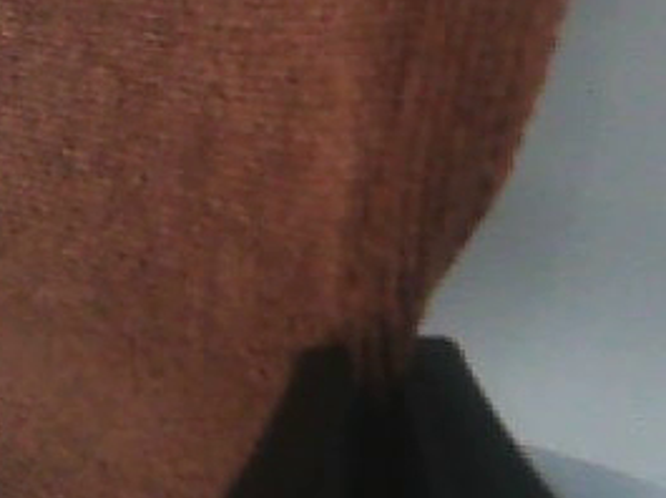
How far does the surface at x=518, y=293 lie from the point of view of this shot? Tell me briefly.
Its depth is about 0.162m.
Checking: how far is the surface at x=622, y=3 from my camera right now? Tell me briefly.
Depth: 0.135m.
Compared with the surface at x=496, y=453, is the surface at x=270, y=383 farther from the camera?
Yes.
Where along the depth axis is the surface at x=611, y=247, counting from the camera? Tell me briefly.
About 0.151m.
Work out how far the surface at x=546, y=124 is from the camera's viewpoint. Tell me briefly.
Depth: 0.148m.
